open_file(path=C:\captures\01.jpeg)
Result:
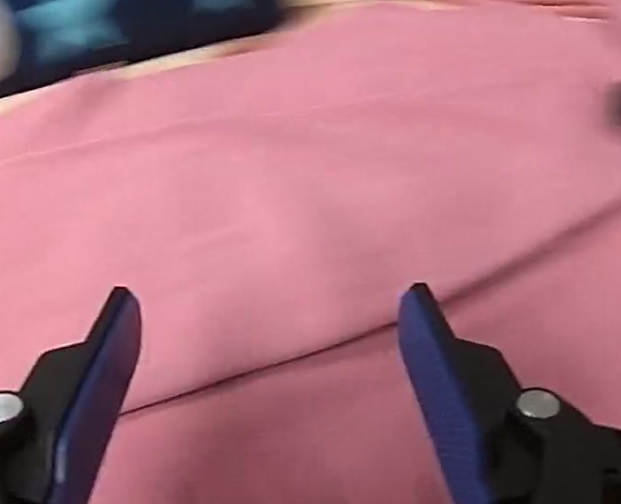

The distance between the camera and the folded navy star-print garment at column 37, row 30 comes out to 0.29 meters.
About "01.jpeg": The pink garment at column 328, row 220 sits 0.21 meters from the camera.
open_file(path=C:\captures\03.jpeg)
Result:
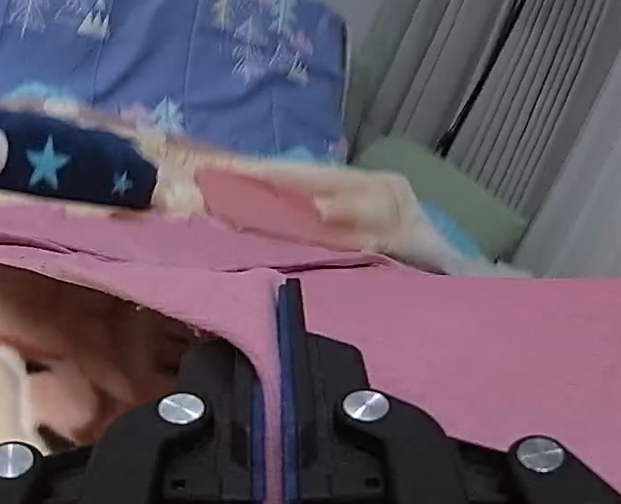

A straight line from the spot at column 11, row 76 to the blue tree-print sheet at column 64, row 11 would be 0.20 meters long.
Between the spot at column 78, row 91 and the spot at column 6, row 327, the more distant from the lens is the spot at column 78, row 91.
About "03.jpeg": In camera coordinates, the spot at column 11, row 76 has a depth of 1.03 meters.
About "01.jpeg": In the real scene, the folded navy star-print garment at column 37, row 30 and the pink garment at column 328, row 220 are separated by 0.23 meters, point to point.
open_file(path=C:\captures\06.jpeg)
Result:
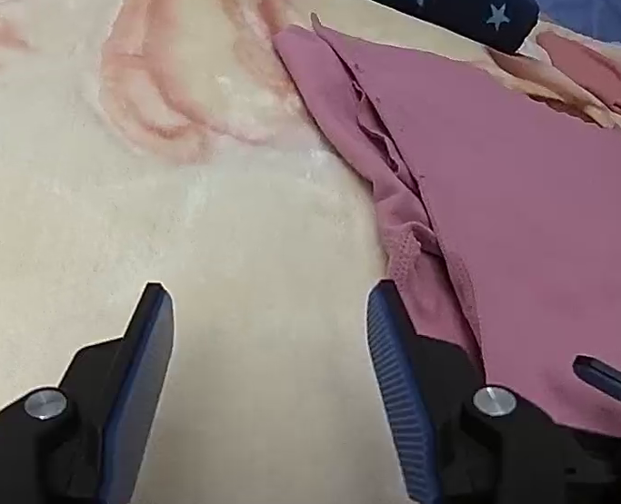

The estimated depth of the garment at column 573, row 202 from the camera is 0.33 meters.
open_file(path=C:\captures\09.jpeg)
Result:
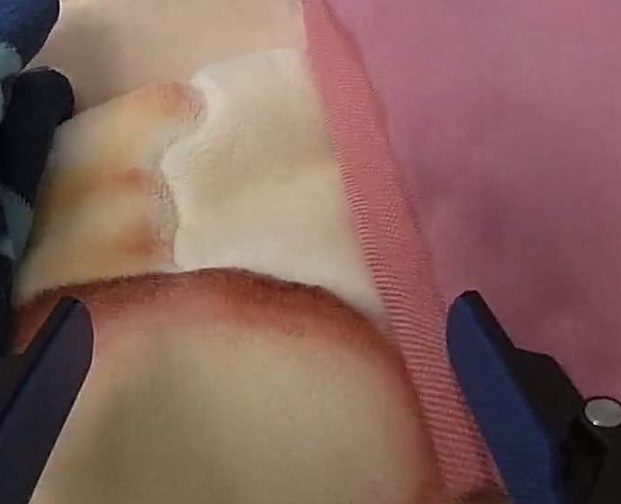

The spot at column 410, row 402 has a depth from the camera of 0.14 meters.
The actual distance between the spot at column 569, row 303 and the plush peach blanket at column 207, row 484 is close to 0.11 meters.
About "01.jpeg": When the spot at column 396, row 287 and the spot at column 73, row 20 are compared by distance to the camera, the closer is the spot at column 396, row 287.
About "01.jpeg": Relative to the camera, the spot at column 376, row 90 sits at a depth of 0.27 meters.
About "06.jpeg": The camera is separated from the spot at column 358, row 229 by 0.22 meters.
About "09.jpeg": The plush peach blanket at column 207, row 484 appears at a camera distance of 0.12 meters.
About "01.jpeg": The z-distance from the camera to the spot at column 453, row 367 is 0.10 meters.
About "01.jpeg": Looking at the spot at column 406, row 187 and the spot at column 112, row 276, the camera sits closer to the spot at column 112, row 276.
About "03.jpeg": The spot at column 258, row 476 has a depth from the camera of 0.08 meters.
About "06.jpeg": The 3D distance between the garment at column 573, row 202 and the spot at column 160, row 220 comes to 0.26 meters.
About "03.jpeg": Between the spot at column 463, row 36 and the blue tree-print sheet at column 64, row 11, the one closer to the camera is the blue tree-print sheet at column 64, row 11.
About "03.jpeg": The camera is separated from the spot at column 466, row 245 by 1.29 meters.
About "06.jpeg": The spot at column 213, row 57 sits 0.27 meters from the camera.
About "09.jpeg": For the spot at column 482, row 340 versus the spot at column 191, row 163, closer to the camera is the spot at column 482, row 340.
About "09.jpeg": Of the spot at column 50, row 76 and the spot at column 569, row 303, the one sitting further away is the spot at column 50, row 76.
